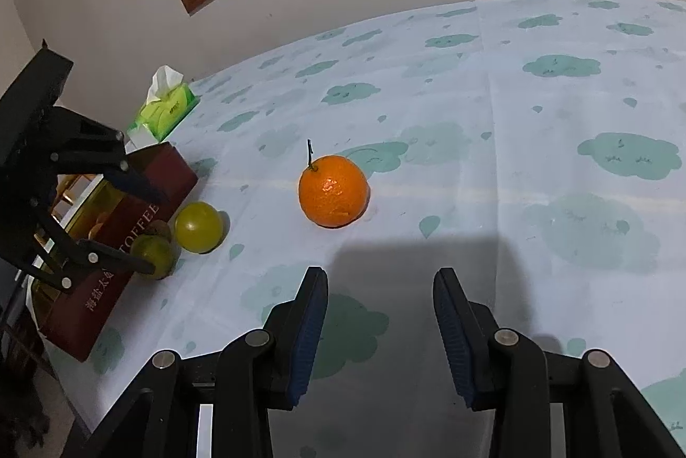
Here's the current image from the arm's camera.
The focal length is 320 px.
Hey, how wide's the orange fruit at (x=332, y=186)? 3.9 cm
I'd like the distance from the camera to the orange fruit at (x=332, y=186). 16.8 cm
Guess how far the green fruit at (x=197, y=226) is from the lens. 19.3 cm
